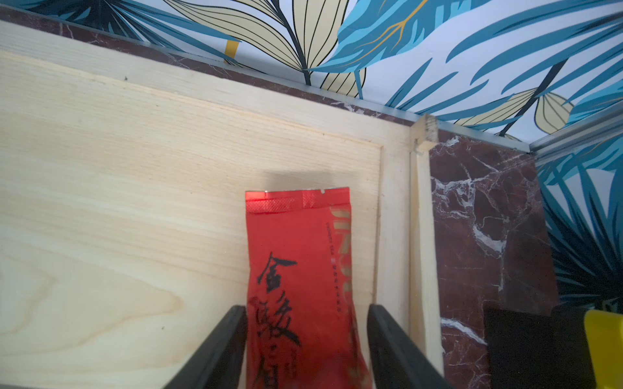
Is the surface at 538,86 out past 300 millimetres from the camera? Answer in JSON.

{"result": true}

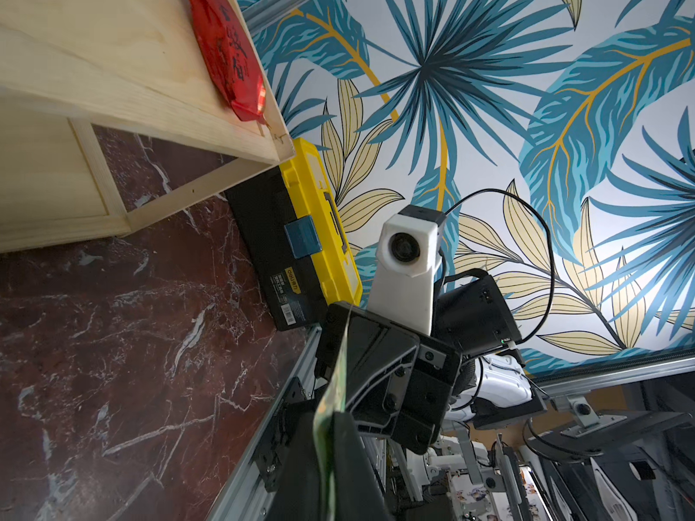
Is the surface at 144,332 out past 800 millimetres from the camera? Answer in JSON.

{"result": false}

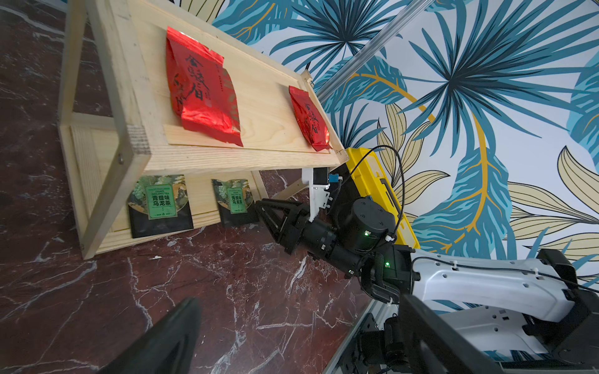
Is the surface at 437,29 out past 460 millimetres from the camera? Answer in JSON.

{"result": true}

